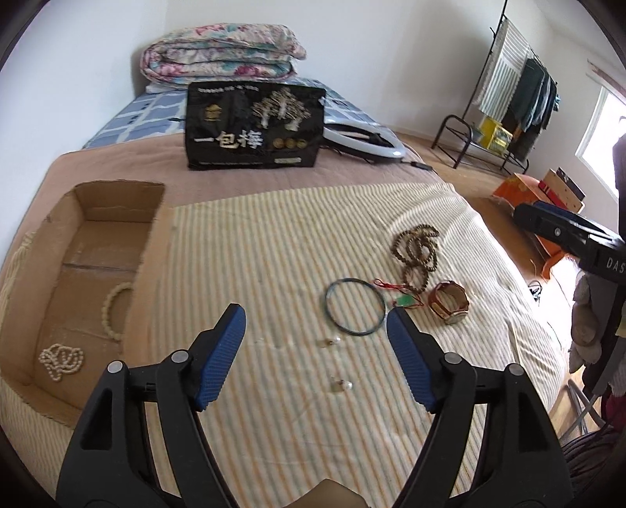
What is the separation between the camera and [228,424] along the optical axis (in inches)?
5.83

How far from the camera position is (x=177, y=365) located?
64 mm

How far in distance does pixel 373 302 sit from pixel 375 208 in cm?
17.4

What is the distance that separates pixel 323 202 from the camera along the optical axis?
361 millimetres

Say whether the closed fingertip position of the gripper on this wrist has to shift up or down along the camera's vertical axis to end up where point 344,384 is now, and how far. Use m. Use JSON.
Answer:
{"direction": "down", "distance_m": 0.090}

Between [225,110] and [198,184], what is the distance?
12.7cm

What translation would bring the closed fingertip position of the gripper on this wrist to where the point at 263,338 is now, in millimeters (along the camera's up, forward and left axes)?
(-50, 77, 46)

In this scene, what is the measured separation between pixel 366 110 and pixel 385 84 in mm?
268

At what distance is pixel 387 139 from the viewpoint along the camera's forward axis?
1.996 ft

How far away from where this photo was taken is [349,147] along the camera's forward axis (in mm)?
472

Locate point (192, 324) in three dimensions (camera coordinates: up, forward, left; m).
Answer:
(-0.073, 0.199, 0.114)

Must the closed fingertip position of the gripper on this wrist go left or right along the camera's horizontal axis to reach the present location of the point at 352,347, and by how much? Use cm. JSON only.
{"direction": "right", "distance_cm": 3.8}

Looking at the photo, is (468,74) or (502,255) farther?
(468,74)

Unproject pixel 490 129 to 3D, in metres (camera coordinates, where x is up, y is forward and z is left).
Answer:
(1.038, 1.520, -1.574)

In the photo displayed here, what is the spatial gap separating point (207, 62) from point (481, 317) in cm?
122.7

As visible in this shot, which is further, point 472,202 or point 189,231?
point 472,202

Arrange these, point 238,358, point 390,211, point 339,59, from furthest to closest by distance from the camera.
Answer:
1. point 339,59
2. point 390,211
3. point 238,358

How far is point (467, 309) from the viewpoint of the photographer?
25.5 cm

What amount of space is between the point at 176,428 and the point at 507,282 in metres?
0.496

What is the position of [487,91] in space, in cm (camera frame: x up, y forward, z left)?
(121.7, 121.0, -136.3)

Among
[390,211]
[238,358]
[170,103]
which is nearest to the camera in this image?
[238,358]

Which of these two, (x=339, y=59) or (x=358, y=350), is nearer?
(x=358, y=350)

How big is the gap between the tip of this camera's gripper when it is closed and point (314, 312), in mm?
111

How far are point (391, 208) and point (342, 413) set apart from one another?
1.042 ft

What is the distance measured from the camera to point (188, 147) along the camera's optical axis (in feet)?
1.080

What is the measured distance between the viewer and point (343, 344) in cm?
21.9

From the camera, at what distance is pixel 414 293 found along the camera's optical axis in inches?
11.04
